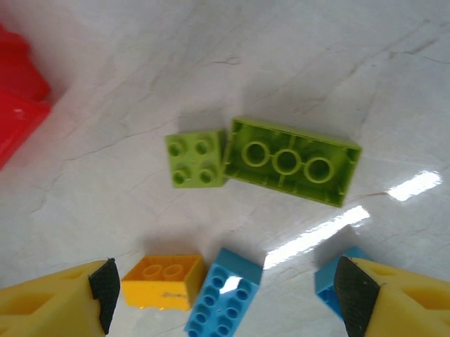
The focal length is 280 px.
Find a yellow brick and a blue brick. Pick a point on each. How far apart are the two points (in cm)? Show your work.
Yellow brick: pixel (163, 283), depth ≈ 16.9 cm
Blue brick: pixel (223, 295), depth ≈ 17.3 cm
Difference across the image ≈ 3.8 cm
Depth difference = 17.3 − 16.9 = 0.4 cm
Total distance = √(difference across the image² + depth difference²) = √(3.8² + 0.4²) = 3.8 cm
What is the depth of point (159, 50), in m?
0.165
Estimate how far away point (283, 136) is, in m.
0.142
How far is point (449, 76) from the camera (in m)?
0.129
